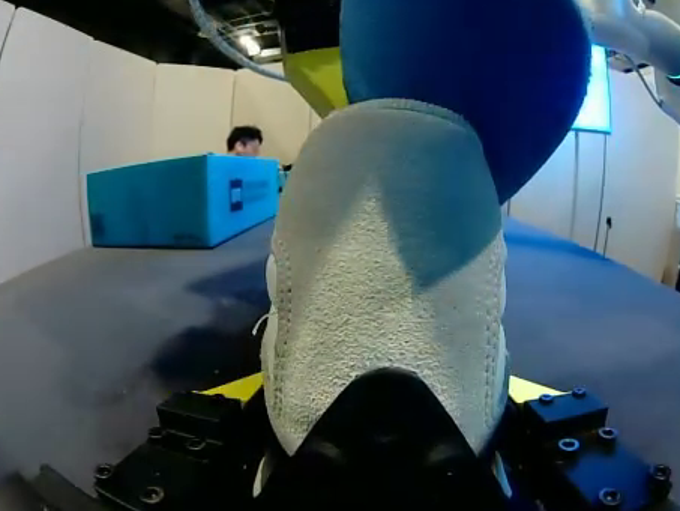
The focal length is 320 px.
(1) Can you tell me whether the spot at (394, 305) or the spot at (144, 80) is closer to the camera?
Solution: spot at (394, 305)
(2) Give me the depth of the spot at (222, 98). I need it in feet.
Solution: 8.3
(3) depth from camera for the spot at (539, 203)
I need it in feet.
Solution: 6.2
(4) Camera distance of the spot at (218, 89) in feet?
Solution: 8.1
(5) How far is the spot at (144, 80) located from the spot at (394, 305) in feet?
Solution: 9.2
